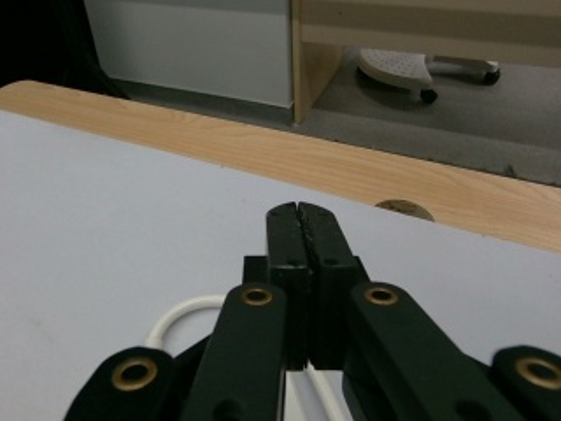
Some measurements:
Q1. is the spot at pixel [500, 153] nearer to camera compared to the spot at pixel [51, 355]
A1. no

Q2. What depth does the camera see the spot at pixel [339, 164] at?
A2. 35.6 centimetres.

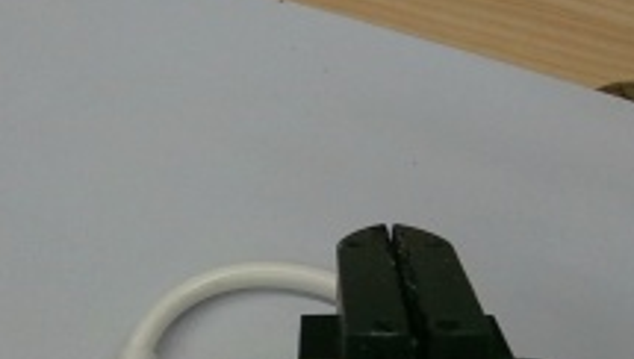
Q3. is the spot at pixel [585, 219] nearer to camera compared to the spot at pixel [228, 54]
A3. yes

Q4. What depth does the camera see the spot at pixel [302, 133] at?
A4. 22.1 centimetres.

